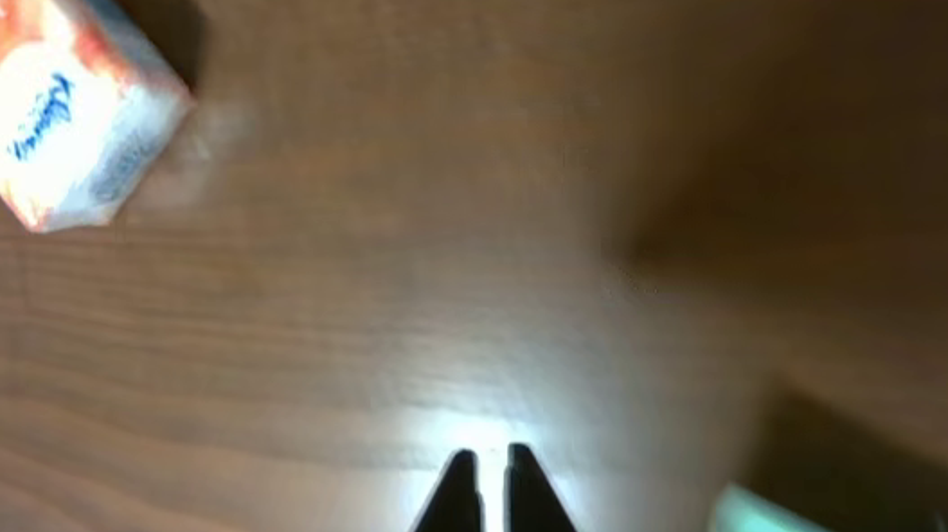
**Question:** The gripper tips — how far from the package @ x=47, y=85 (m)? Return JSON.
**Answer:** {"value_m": 0.141}

